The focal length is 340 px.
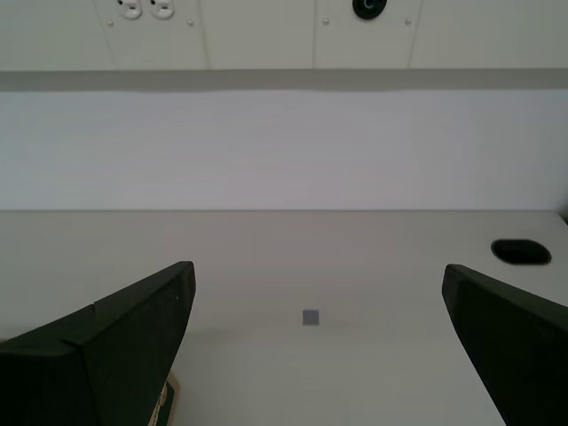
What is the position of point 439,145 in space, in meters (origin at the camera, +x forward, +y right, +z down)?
(0.601, 0.261, -0.122)

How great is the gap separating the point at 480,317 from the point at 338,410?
41.2 cm

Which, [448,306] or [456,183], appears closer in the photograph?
[448,306]

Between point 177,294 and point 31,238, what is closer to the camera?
point 177,294

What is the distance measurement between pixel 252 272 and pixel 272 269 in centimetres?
3.4

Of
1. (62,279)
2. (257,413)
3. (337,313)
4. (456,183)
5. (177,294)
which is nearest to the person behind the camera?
(177,294)

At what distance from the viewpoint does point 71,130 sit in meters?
0.590

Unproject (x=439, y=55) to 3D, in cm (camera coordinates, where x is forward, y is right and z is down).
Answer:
(45.4, 19.8, -21.2)

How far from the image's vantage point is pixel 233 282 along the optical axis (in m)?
0.579

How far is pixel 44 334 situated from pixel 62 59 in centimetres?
53.7

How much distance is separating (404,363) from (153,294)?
480 mm

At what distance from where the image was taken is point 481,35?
1.431ft

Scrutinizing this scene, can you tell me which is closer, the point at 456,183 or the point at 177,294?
the point at 177,294

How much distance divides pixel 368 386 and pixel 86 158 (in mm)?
610

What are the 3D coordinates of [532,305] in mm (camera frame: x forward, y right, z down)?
(76, 53, 20)

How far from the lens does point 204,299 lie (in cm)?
55.5

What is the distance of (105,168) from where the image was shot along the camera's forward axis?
64.3 centimetres

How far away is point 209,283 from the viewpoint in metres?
0.577

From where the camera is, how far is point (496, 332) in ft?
0.269

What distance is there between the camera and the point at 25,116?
0.574m

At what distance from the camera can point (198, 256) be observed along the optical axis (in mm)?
621

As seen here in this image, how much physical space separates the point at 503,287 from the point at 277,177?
0.578m

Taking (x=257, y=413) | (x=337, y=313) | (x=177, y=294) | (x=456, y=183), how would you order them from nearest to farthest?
(x=177, y=294) → (x=257, y=413) → (x=337, y=313) → (x=456, y=183)
